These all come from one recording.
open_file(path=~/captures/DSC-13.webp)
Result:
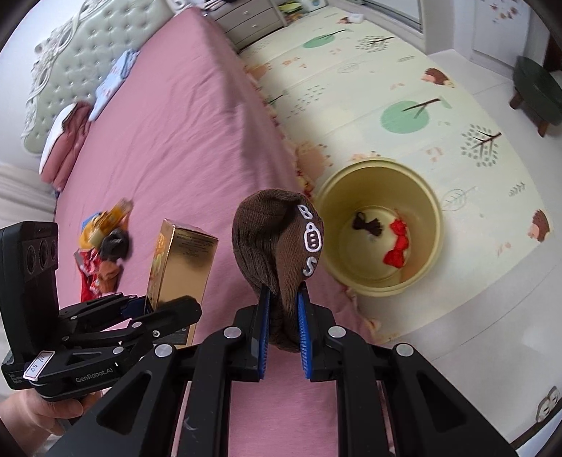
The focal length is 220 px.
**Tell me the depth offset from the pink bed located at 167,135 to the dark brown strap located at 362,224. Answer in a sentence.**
The dark brown strap located at 362,224 sits 299 mm further back.

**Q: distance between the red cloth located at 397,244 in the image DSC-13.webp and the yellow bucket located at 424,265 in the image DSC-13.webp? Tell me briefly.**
Around 258 mm.

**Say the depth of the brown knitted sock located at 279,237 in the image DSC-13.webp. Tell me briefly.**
119 mm from the camera.

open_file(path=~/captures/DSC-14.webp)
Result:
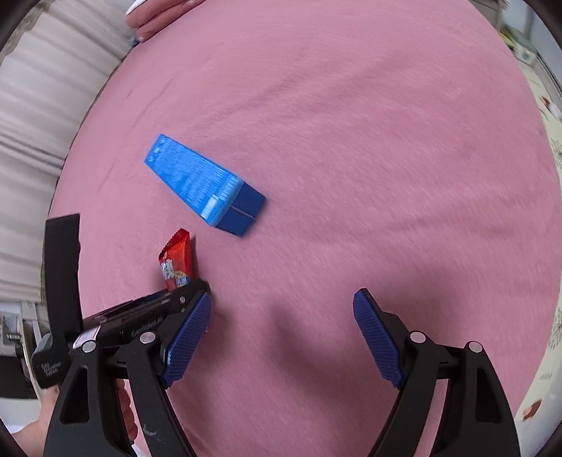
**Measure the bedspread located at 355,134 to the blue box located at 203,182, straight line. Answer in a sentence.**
My estimate is 146 mm.

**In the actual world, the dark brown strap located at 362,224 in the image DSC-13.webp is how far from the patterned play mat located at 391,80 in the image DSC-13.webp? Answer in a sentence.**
It's about 676 mm.

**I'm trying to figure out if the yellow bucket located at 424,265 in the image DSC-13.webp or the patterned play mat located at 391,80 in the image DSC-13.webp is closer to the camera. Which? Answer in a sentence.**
The closer one is the yellow bucket.

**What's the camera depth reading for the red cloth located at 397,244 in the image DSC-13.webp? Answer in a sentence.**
That's 617 mm.

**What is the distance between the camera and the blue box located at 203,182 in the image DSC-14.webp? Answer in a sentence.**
It's 185 mm away.

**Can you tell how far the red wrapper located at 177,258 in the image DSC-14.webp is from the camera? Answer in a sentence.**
That's 203 mm.

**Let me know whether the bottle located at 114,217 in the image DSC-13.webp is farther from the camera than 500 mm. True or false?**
false

